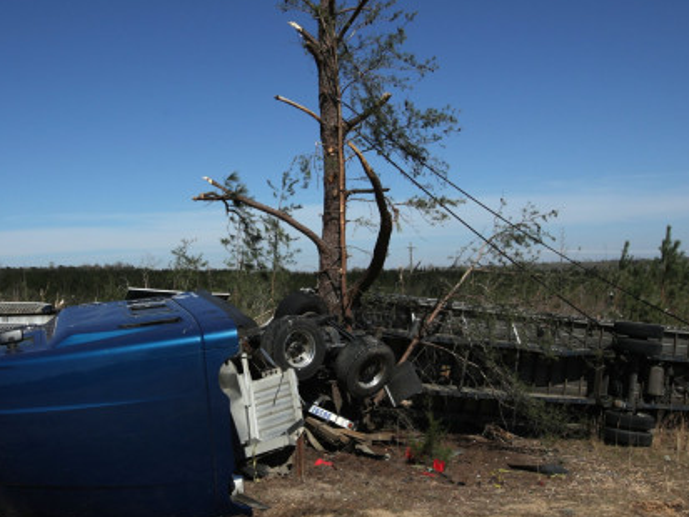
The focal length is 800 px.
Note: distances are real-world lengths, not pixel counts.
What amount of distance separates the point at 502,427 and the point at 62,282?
31788mm

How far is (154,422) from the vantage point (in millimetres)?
4985

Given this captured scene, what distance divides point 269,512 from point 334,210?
480 centimetres

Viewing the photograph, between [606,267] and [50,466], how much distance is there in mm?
13200

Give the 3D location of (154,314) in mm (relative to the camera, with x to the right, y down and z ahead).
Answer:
(-1334, 392, 5483)

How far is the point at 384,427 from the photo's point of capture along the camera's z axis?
29.2 feet

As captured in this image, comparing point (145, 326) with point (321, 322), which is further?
point (321, 322)

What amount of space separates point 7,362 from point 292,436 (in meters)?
2.26

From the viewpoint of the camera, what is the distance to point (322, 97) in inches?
403

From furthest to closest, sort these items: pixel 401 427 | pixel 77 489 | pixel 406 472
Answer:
1. pixel 401 427
2. pixel 406 472
3. pixel 77 489

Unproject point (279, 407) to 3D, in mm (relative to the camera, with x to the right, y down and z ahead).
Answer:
(-506, 1155, 6120)

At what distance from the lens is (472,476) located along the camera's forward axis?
25.1 feet

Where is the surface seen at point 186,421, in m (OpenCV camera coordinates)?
(-1.01, 1.04, 5.01)

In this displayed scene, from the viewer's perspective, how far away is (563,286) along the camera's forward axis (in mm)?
10349

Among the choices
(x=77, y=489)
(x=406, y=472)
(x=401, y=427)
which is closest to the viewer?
(x=77, y=489)

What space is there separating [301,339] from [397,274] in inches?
146

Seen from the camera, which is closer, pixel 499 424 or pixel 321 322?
pixel 321 322

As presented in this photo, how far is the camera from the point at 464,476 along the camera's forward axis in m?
7.62

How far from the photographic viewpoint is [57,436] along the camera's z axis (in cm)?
497

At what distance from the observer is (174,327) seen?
5.24m

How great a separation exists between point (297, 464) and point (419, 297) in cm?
286

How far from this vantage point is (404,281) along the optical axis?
36.1 ft

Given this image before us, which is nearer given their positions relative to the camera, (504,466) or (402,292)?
(504,466)
